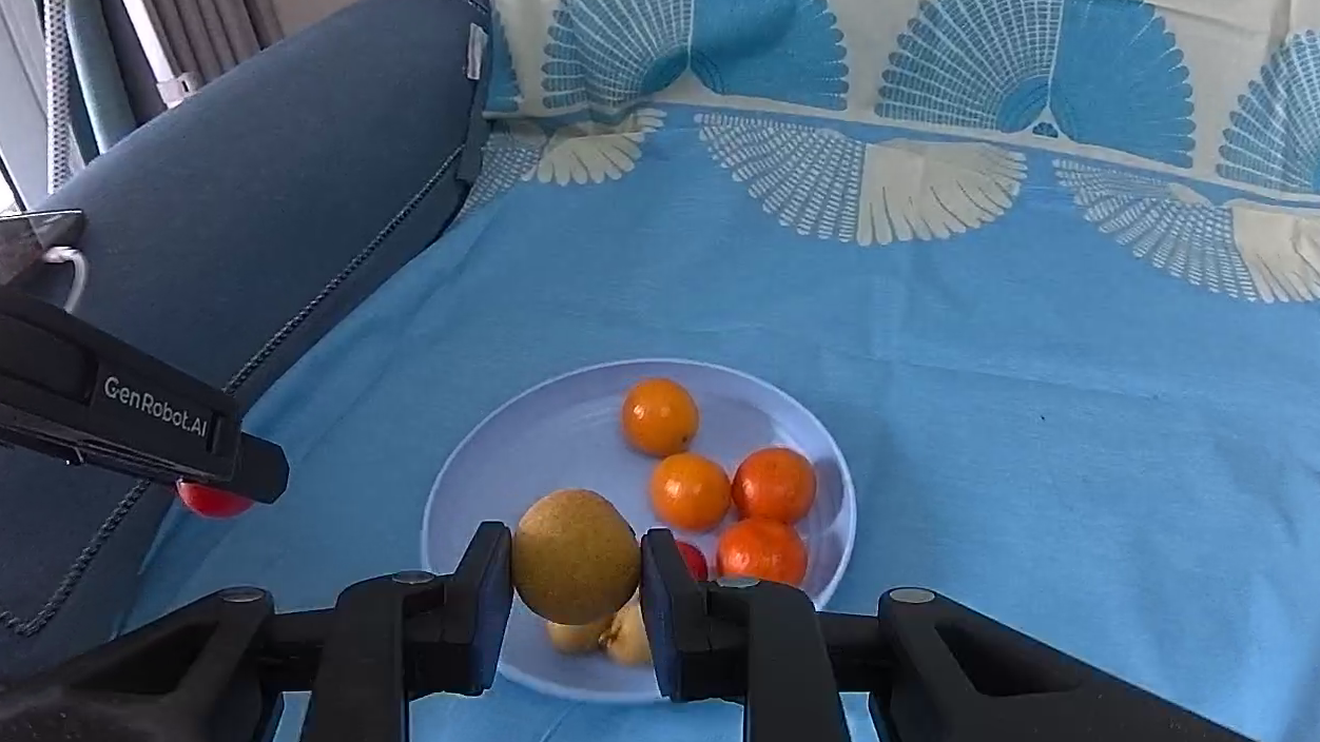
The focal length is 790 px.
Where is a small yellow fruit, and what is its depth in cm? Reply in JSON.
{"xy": [571, 545], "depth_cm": 13.0}
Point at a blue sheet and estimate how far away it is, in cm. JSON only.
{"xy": [1175, 479], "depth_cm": 31.1}
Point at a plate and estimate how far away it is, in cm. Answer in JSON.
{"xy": [554, 435], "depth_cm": 40.8}
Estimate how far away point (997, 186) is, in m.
0.511
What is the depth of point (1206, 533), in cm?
28.3
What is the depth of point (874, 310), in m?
0.449
